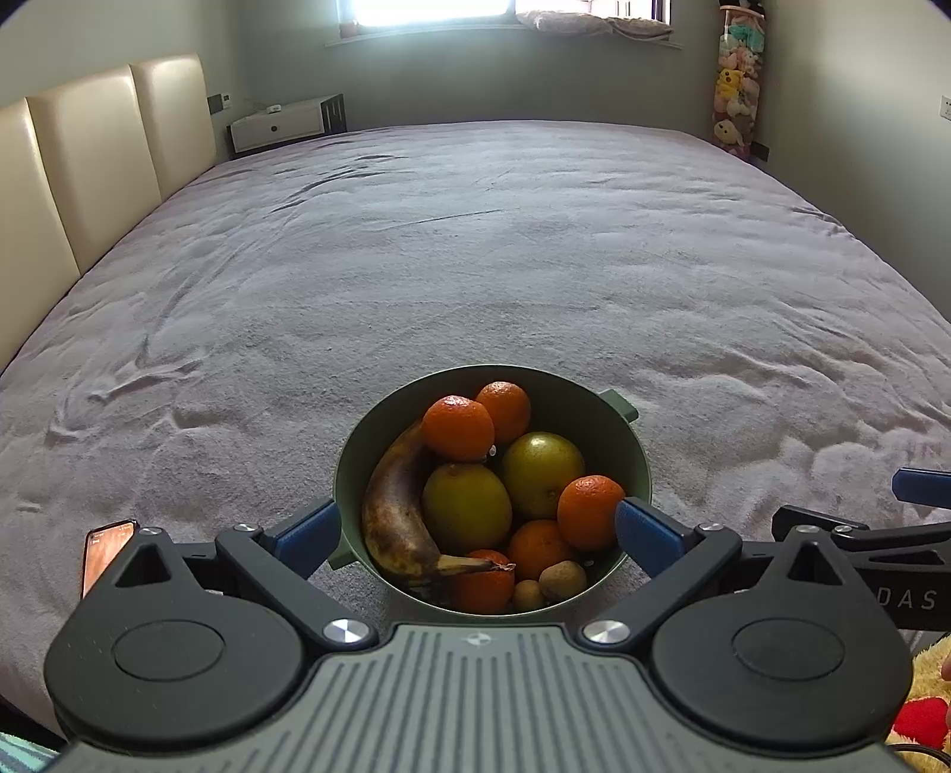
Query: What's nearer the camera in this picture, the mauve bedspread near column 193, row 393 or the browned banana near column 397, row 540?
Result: browned banana
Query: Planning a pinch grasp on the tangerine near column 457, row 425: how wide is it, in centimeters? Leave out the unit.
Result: 4.7
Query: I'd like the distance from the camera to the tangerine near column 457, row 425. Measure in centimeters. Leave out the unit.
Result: 28.4
